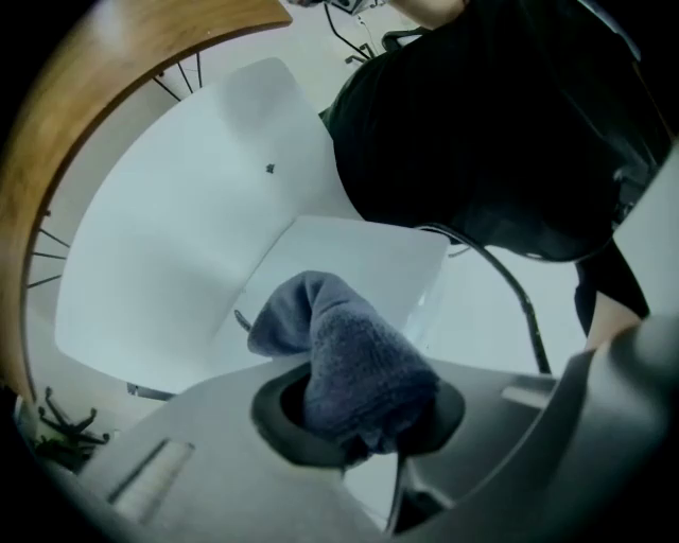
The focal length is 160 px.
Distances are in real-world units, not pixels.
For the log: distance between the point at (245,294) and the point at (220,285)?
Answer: 4.6 centimetres.
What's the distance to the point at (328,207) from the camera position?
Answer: 33.9 centimetres.
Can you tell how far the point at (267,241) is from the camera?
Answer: 26.6 centimetres.
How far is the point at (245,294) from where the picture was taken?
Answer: 23.6 centimetres.
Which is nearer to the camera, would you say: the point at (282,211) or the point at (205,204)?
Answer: The point at (205,204).
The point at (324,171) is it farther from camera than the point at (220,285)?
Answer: Yes.
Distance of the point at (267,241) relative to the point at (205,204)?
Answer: 11.7 centimetres.
